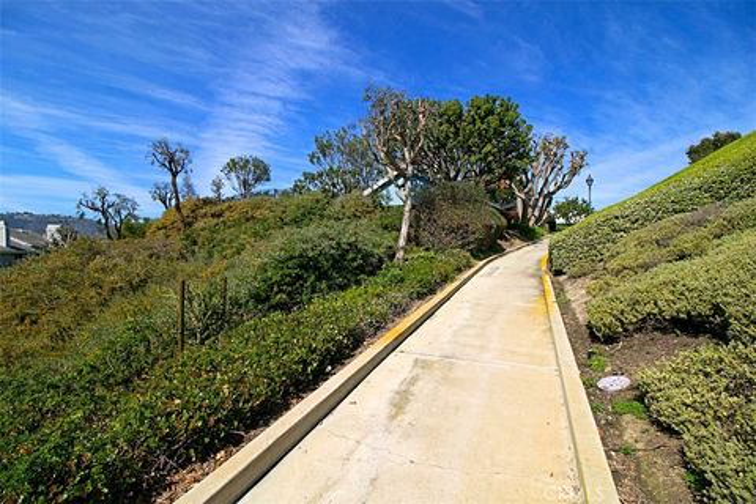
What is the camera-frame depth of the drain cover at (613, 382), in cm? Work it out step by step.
Edge pixels: (597, 386), (630, 380)
True size across the view ≈ 36.4 cm
Size in the image = √((630 − 597)² + (386 − 380)²) = 34 px
Focal length ≈ 390 px
Distance = focal length × true size ÷ size in the image = 390 × 36.4 ÷ 34 = 417.5 cm
